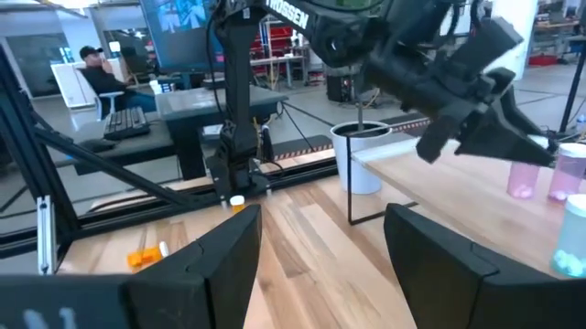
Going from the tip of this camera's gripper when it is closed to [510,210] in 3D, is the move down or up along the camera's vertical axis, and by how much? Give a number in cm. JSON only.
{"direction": "down", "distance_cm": 3.1}

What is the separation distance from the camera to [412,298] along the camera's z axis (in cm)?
8.5

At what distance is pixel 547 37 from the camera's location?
497.8 cm

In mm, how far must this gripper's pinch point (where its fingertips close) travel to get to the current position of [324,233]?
463

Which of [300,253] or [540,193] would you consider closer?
[540,193]

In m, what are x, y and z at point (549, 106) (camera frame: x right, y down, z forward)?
(3.157, -0.745, 3.667)

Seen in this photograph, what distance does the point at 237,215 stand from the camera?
95mm

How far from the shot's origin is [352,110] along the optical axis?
4561mm

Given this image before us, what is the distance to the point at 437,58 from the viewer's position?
314 mm

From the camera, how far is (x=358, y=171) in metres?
0.645

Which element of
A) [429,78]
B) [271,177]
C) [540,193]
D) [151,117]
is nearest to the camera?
[429,78]

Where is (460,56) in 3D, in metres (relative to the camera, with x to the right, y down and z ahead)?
(0.164, -0.110, 0.295)

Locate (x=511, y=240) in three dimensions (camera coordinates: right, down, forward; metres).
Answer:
(0.203, 0.071, 0.278)

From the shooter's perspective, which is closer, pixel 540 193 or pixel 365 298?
pixel 540 193

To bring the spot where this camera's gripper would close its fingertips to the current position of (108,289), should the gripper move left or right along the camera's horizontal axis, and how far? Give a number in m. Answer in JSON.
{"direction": "left", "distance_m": 0.033}

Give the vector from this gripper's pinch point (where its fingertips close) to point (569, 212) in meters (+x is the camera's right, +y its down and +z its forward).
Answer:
(0.198, 0.017, 0.115)

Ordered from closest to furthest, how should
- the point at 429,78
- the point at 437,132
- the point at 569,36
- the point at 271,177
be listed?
the point at 437,132, the point at 429,78, the point at 271,177, the point at 569,36

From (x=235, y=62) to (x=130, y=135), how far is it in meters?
0.688

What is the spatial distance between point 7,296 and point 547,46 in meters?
6.928

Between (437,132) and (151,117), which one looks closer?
(437,132)

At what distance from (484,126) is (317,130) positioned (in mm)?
3531

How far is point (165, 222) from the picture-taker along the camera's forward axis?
0.642 m

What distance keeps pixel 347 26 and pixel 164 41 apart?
3.604 ft

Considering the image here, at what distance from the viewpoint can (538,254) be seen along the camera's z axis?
10.18 inches

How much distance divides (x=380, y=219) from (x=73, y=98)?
4893 mm

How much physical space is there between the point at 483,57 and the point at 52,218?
724 millimetres

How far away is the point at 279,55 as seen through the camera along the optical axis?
17.111ft
